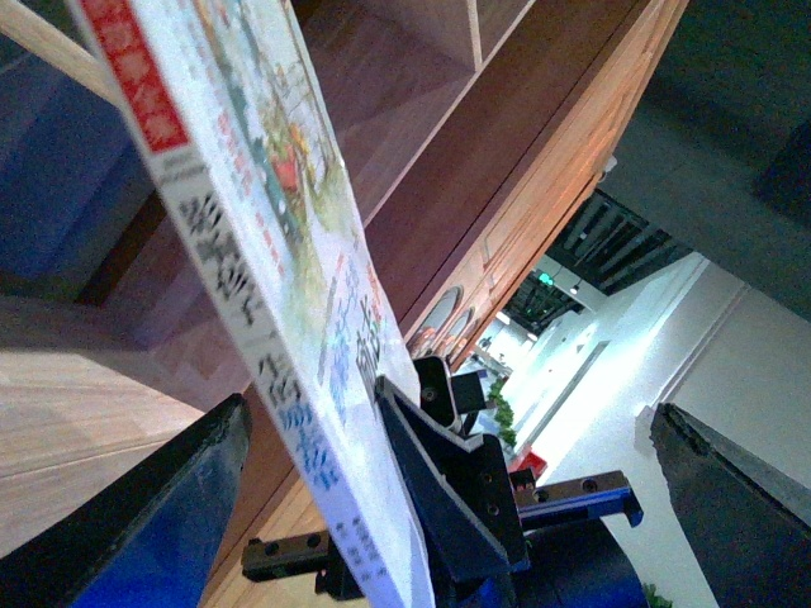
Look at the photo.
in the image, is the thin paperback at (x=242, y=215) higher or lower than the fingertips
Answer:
higher
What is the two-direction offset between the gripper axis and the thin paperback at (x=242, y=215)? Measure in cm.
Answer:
left: 3.8 centimeters and up: 3.9 centimeters
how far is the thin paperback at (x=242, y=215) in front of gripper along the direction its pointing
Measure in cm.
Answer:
0.9 centimeters
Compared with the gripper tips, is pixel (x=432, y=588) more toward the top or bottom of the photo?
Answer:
bottom
